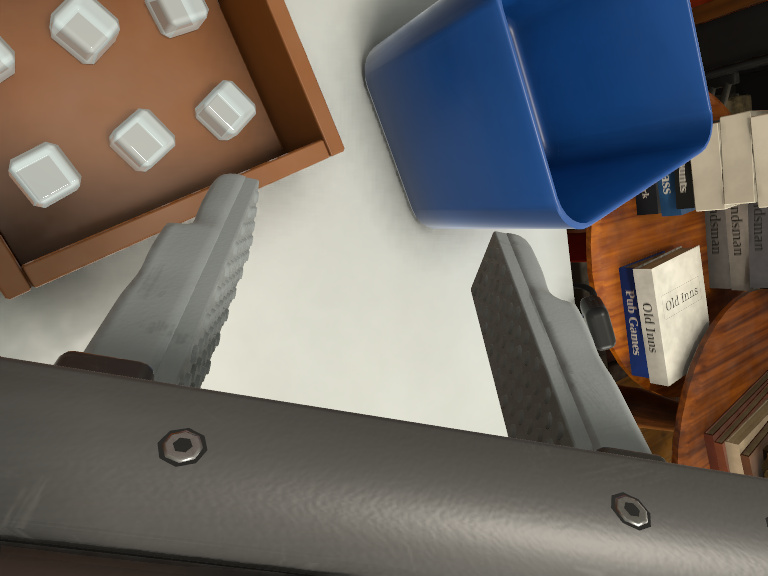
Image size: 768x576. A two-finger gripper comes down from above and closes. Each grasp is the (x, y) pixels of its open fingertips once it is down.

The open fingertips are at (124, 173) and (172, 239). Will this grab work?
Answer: No

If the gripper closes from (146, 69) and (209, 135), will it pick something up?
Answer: No

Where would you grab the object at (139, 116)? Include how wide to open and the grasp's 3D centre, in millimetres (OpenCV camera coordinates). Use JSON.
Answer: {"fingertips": [[104, 110], [174, 173]], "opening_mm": 50, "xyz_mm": [-145, -86, 337]}

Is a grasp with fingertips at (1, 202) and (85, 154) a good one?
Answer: Yes

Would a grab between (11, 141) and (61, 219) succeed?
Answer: Yes

